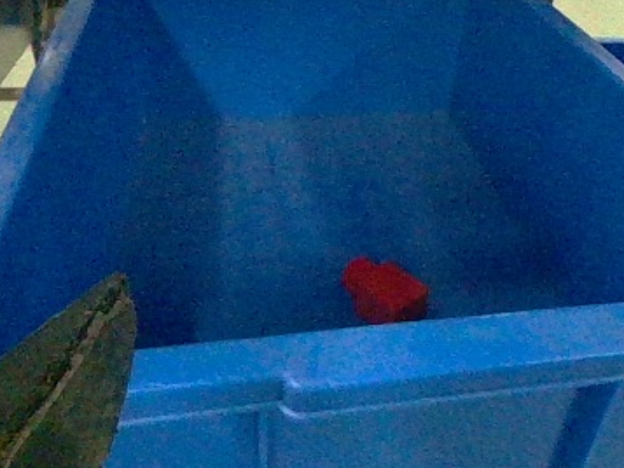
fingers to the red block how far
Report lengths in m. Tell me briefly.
It's 0.369 m.

